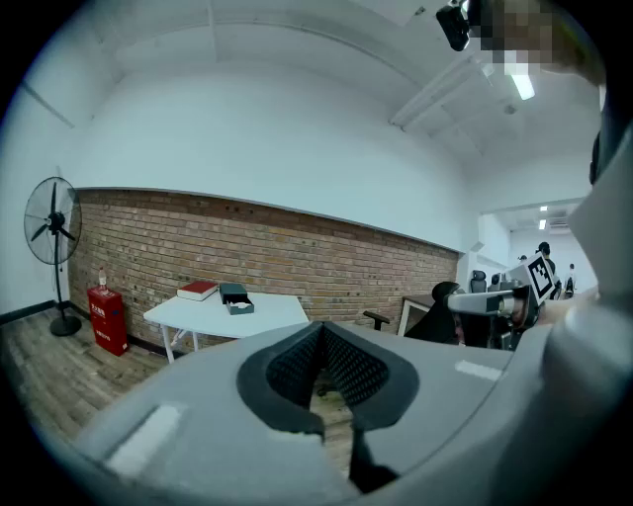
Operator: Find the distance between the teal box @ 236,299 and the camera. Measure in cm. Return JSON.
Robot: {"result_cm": 80.6}
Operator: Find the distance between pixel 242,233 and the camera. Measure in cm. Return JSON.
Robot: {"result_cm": 106.6}
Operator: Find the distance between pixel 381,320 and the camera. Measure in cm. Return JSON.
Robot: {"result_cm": 117.0}
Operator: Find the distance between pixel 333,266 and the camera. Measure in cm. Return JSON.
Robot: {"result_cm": 129.0}
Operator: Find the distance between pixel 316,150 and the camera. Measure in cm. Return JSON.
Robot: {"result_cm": 109.2}
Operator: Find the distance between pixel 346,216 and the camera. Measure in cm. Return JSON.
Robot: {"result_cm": 117.1}
